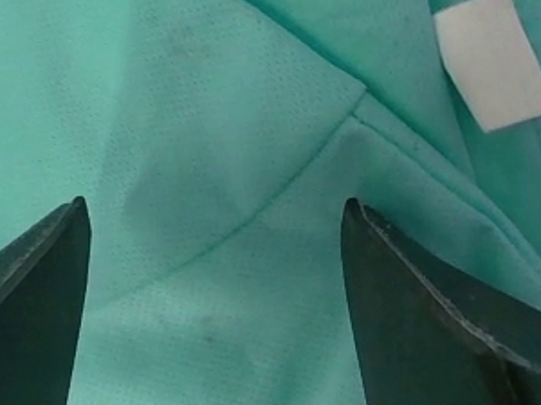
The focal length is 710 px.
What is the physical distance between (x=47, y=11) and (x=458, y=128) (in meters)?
0.097

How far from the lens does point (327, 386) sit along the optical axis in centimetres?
15.9

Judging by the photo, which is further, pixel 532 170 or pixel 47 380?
pixel 532 170

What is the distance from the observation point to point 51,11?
0.525 ft

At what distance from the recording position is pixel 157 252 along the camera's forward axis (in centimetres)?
16.2

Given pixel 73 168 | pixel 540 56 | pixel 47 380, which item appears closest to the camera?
pixel 47 380

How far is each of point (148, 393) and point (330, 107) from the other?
80 mm

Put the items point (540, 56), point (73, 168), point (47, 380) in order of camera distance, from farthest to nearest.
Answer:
1. point (73, 168)
2. point (540, 56)
3. point (47, 380)

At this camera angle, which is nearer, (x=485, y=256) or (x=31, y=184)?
(x=485, y=256)

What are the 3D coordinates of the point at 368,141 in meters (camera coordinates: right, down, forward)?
(0.020, -0.013, 0.143)

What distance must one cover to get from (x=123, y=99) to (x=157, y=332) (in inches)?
2.15

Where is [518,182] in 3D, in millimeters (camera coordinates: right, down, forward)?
(50, -4, 145)

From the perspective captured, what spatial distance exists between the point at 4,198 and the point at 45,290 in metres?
0.071

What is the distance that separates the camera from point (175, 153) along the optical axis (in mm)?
155

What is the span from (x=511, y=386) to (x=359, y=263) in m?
0.069

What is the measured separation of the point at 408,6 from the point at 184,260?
0.241 feet

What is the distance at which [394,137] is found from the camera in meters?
0.142

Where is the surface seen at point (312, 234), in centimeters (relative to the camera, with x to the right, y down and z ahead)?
(0.9, 0.7, 15.4)

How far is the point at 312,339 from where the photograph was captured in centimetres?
15.9

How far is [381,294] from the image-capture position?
119 mm

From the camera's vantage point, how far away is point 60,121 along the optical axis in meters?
0.164

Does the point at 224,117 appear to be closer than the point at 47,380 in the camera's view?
No

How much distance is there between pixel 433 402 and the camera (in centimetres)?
9.2
